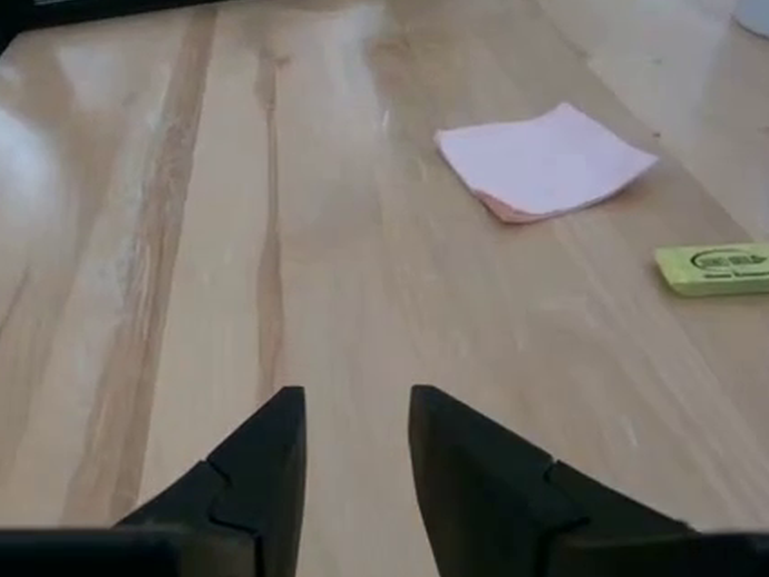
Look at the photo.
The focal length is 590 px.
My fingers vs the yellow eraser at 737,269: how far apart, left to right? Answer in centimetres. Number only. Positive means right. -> 14.8
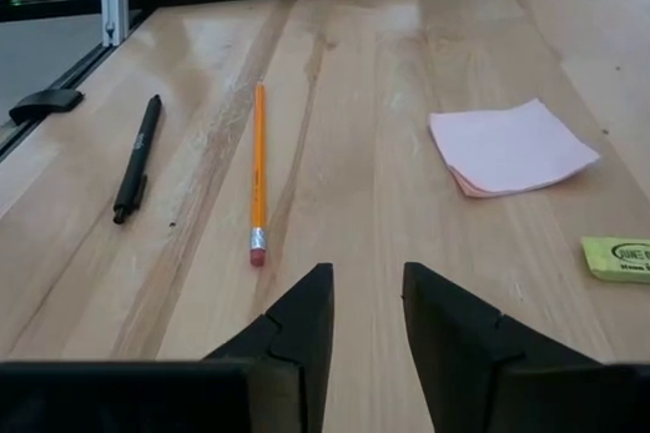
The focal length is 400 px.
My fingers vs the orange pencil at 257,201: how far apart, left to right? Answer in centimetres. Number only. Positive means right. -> -5.1
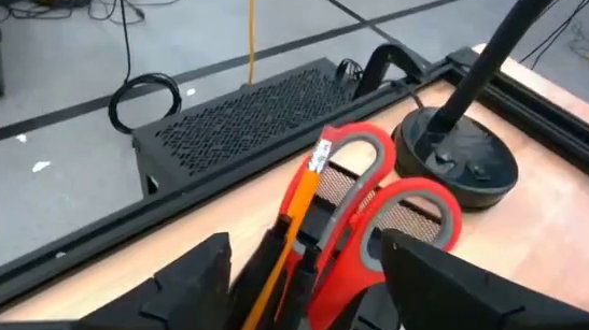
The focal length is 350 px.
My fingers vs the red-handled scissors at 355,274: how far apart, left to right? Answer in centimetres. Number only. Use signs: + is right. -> 2.3
